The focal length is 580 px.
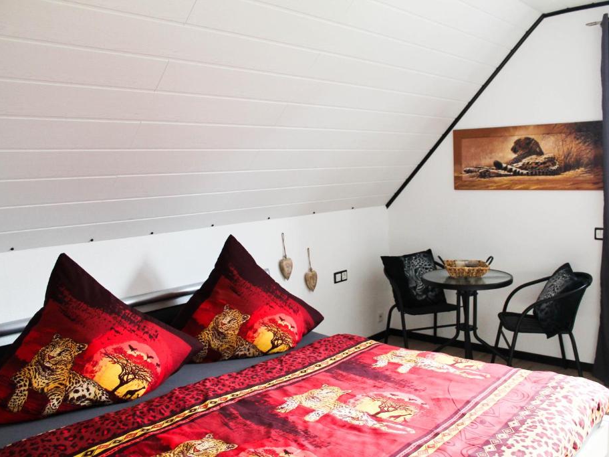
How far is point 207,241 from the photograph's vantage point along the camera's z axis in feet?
11.5

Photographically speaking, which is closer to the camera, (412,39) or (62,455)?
(62,455)

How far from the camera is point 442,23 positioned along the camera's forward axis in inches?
121

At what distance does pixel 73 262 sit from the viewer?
264 cm

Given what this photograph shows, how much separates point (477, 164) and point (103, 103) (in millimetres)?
2895

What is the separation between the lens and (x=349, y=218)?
4.51 metres

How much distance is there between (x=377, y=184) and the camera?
14.5 feet

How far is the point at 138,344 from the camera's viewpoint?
254 centimetres

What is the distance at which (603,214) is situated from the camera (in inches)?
146

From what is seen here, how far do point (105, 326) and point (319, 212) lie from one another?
2031 mm

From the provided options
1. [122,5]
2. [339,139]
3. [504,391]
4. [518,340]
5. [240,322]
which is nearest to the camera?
[122,5]

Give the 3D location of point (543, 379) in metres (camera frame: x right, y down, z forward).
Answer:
(0.99, 0.63, 2.40)

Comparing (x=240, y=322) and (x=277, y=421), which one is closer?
(x=277, y=421)

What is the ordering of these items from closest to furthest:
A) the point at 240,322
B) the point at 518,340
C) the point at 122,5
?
the point at 122,5, the point at 240,322, the point at 518,340

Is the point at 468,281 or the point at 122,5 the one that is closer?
the point at 122,5

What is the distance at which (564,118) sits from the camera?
3.84 m

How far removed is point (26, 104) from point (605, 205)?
329 centimetres

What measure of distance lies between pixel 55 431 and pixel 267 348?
109cm

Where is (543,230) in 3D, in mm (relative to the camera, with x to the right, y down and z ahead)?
(1665, 14, 4023)

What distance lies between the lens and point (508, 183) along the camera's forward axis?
13.6ft

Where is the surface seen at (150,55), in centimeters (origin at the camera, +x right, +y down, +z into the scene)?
(-56, -62, 212)

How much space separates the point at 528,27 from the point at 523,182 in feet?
3.41

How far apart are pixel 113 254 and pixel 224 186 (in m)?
0.69
